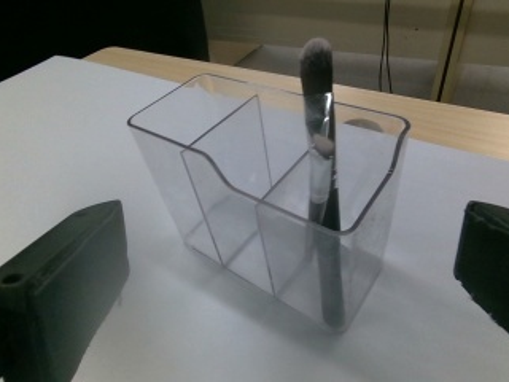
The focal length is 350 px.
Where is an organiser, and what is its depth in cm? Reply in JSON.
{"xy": [220, 132], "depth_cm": 17.7}
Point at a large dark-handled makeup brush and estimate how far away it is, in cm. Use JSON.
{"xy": [317, 53], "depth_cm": 15.5}
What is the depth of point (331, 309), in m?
0.17
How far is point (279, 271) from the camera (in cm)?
17.6
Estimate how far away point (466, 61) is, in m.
1.20
